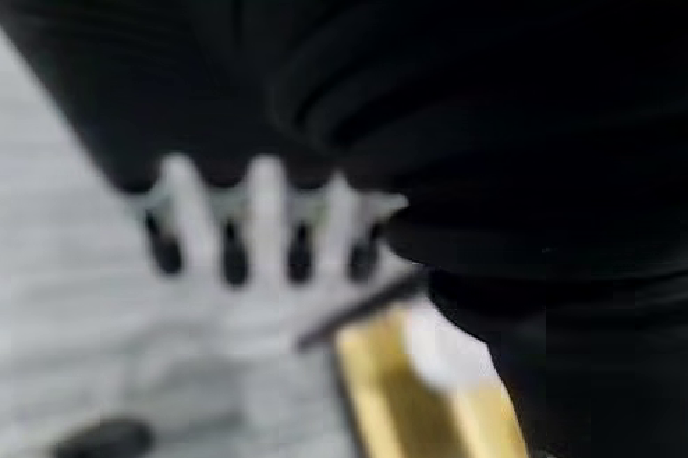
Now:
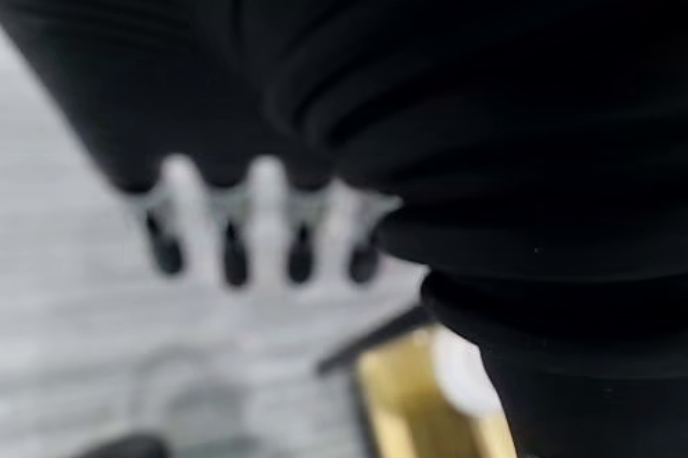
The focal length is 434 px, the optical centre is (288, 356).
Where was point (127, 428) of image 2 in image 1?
[107, 413]
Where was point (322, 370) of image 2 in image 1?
[301, 347]
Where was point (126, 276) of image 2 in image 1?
[97, 257]
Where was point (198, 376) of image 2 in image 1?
[177, 357]
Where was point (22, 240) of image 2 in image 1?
out of view
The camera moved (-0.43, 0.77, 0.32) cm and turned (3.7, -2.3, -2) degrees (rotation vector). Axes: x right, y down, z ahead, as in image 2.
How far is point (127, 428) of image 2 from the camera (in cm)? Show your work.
Match in image 1: (107, 413)
Lens distortion: small
Corrected for the turn = (107, 413) rotated by (-3.7, 2.3, 2) degrees = (123, 435)
Parallax in y = 435 - 428 = 7 px, too small to triangulate
Depth by eye: about 57.6 cm
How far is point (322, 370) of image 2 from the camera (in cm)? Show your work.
Match in image 1: (301, 347)
Lens distortion: small
Corrected for the turn = (301, 347) rotated by (-3.7, 2.3, 2) degrees = (318, 376)
Parallax in y = 376 - 370 = 6 px, too small to triangulate
Depth by eye: about 67.8 cm
